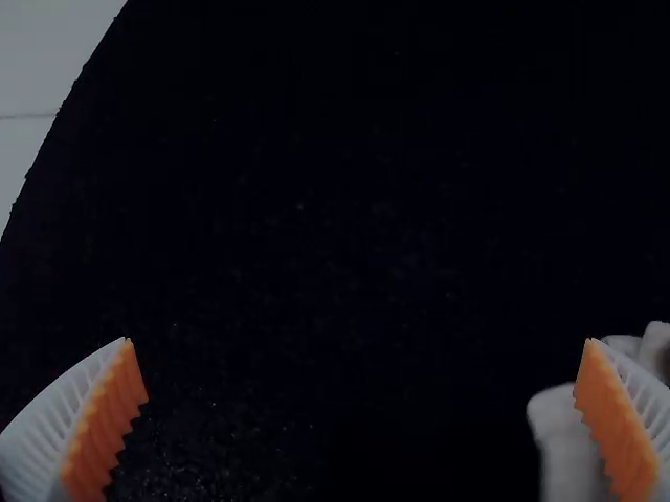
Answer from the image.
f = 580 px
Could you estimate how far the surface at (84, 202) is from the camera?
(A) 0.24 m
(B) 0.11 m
A
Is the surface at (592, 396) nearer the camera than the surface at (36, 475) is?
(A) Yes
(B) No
B
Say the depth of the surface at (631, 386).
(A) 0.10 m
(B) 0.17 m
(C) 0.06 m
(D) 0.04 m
A
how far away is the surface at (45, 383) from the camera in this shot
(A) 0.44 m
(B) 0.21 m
B
